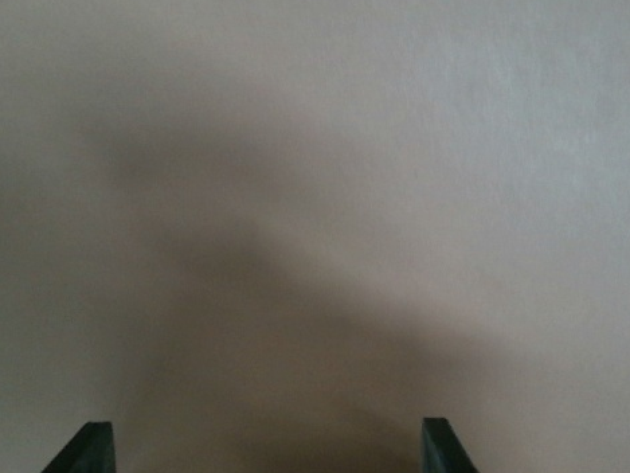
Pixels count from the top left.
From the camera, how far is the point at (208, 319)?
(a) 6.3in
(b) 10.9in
b
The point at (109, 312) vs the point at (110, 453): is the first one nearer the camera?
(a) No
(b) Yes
a
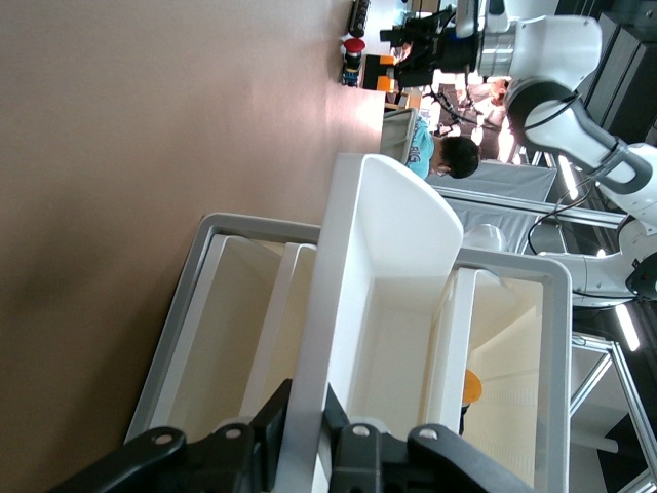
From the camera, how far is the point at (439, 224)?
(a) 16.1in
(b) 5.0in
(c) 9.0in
c
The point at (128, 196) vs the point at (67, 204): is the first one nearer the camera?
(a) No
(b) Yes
a
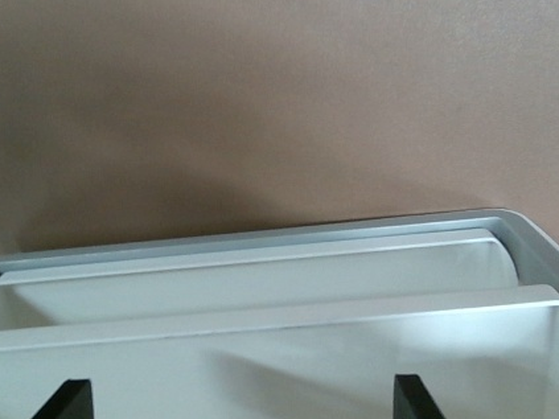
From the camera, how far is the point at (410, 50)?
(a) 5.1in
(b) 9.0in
b
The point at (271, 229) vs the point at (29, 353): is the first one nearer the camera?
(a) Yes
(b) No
b
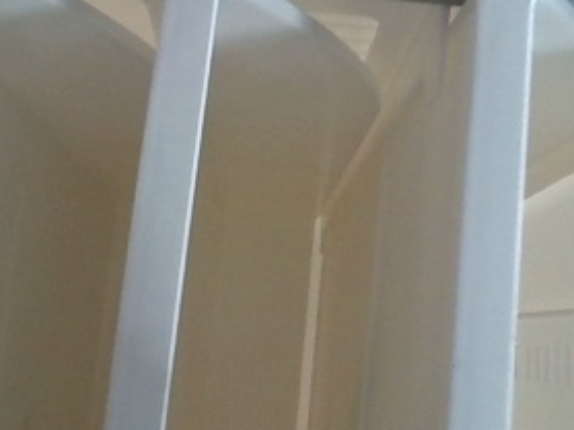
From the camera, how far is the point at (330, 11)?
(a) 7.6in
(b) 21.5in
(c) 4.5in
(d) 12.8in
a
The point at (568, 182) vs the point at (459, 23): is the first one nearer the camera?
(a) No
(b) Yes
a
